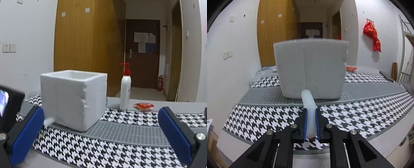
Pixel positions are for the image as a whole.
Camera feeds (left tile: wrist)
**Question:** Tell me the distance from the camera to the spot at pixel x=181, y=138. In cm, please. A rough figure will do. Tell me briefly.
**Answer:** 7 centimeters or so.

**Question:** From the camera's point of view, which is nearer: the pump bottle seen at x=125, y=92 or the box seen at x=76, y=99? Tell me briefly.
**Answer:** the box

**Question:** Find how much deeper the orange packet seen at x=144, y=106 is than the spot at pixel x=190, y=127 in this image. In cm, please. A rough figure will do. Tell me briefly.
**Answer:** The gap is 17 centimeters.

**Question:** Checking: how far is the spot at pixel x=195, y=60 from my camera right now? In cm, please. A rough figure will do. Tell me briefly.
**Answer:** I'd estimate 133 centimeters.

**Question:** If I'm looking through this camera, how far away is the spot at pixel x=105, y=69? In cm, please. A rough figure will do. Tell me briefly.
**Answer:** 229 centimeters, roughly.

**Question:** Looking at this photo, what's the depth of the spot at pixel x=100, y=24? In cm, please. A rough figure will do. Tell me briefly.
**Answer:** Roughly 177 centimeters from the viewpoint.

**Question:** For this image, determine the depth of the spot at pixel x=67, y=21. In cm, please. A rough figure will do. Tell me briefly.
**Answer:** Depth: 164 centimeters.

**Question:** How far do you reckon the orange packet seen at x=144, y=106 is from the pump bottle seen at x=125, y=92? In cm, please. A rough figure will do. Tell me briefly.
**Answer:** ~10 centimeters

